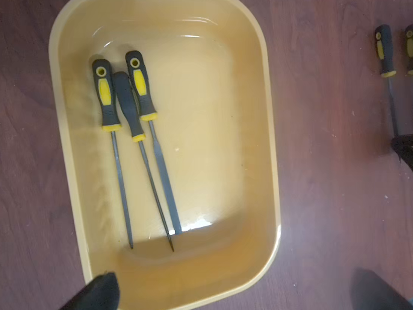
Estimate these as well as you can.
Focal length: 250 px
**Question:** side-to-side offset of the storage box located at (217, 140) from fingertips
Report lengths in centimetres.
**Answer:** left 2.2 cm

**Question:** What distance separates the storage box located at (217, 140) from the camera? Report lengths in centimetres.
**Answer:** ~28.1 cm

